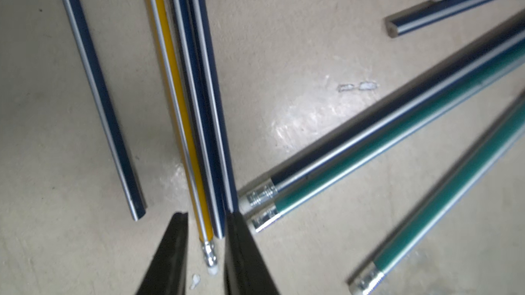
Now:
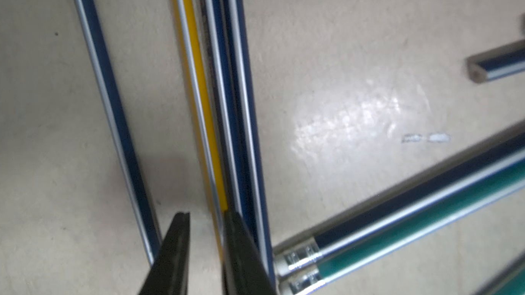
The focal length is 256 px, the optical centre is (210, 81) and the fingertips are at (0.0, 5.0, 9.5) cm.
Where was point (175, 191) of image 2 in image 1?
[151, 145]
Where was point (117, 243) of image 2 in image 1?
[102, 197]
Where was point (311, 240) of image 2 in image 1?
[268, 181]
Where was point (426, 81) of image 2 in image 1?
[354, 39]
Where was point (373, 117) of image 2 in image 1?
[314, 71]
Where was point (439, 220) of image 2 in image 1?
[370, 154]
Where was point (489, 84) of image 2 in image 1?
[402, 38]
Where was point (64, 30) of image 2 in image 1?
[48, 7]
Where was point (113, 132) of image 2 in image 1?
[94, 96]
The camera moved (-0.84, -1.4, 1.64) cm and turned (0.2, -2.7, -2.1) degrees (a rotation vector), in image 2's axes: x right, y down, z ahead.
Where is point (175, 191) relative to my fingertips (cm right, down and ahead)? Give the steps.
Same point in image 1: (151, 145)
Lens distortion: small
Without the rotation = (151, 145) rotated by (-0.2, 2.7, 2.1) degrees = (161, 143)
Disparity in y = 143 - 191 = -48 px
Pixels from centre = 143 - 81 = 62 px
Depth = (focal length * move down - pixels from centre * move ahead) / disparity = (256 * (-1.4) - 62 * 1.64) / (-48) = (-358.4 - 101.68) / (-48) = -460.08 / (-48) = 9.6 cm
Right of the camera: about -1.3 cm
Down from the camera: about 3.8 cm
From the fingertips = (right, down, depth) - fingertips = (-1.3, 3.8, 9.6) - (0.0, 5.0, 9.5) = (-1.3, -1.2, 0.1) cm
Between the fingers? maybe
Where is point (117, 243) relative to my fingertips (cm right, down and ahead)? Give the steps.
Same point in image 1: (102, 197)
Lens distortion: small
Without the rotation = (102, 197) rotated by (-0.2, 2.7, 2.1) degrees = (112, 192)
Disparity in y = 192 - 243 = -51 px
Pixels from centre = 192 - 81 = 111 px
Depth = (focal length * move down - pixels from centre * move ahead) / disparity = (256 * (-1.4) - 111 * 1.64) / (-51) = (-358.4 - 182.04) / (-51) = -540.44 / (-51) = 10.6 cm
Right of the camera: about -3.9 cm
Down from the camera: about 6.3 cm
From the fingertips = (right, down, depth) - fingertips = (-3.9, 6.3, 10.6) - (0.0, 5.0, 9.5) = (-3.9, 1.3, 1.1) cm
Between the fingers? maybe
